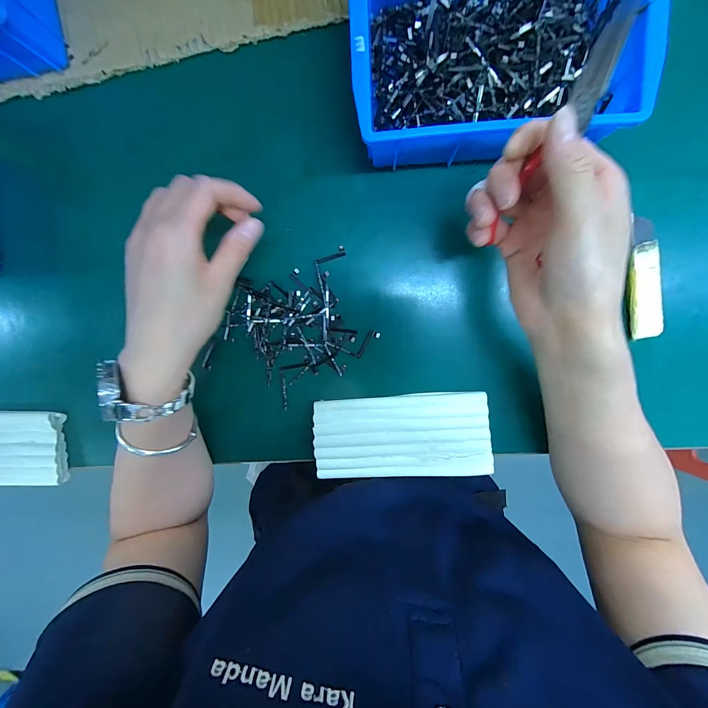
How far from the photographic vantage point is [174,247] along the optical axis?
203 mm

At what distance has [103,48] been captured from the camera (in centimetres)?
28.8

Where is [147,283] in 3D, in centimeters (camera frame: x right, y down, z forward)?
(-13.3, -4.5, 20.9)

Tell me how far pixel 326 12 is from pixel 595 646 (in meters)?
0.509

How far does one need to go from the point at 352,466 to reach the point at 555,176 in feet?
0.907

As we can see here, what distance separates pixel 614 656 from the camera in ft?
0.660

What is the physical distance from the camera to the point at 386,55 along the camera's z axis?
267 mm

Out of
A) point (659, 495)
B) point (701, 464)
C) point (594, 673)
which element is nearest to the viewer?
point (594, 673)

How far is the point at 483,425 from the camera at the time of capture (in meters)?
0.298

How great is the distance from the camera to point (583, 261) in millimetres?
177

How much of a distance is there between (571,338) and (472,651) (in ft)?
0.640

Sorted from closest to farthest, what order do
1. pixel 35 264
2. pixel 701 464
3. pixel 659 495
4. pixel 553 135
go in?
pixel 553 135, pixel 659 495, pixel 35 264, pixel 701 464

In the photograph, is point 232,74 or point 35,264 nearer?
point 232,74

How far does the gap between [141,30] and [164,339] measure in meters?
0.283

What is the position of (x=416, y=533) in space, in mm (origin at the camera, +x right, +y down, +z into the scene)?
(52, 149, 269)

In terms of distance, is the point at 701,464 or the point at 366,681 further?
the point at 701,464

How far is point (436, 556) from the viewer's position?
0.815 feet

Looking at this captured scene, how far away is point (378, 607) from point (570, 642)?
0.121 meters

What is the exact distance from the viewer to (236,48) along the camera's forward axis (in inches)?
11.16

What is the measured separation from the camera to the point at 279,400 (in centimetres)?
32.5

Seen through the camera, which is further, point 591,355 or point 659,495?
point 659,495

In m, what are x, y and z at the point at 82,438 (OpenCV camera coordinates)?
(-0.301, 0.093, 0.358)

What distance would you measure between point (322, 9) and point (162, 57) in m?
0.146
